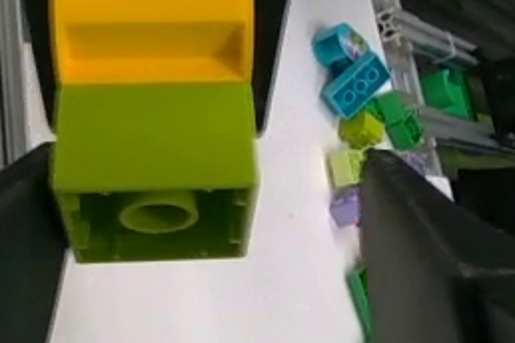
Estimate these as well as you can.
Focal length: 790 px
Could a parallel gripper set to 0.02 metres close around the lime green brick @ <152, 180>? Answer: No
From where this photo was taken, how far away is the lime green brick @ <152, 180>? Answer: Around 12.3 centimetres
